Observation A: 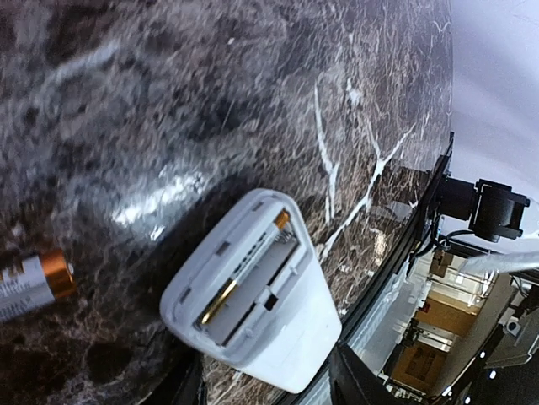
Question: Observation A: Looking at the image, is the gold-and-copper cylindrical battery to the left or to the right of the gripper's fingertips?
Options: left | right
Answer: left

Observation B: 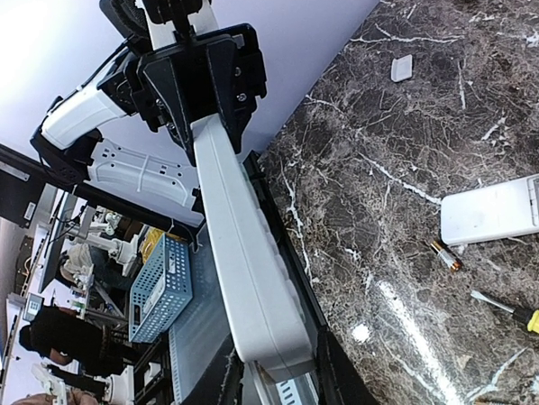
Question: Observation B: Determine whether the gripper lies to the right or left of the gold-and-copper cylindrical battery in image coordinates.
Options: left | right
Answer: left

